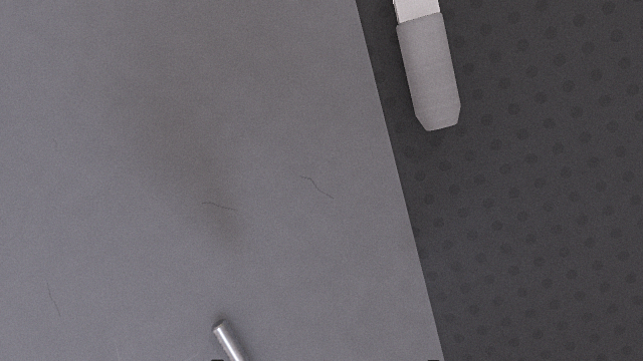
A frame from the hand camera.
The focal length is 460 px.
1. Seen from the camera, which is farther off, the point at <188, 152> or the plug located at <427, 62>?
The point at <188, 152>
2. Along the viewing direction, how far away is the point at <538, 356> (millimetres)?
196 mm
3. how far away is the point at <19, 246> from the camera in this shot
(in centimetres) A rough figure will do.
20 cm
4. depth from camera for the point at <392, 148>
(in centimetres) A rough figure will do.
18 cm
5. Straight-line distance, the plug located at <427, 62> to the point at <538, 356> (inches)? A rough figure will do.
5 in
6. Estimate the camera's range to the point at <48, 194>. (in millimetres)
190 mm
